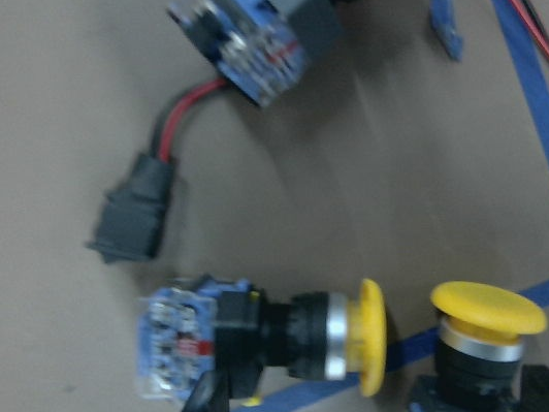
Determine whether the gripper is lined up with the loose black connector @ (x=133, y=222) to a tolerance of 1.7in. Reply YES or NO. NO
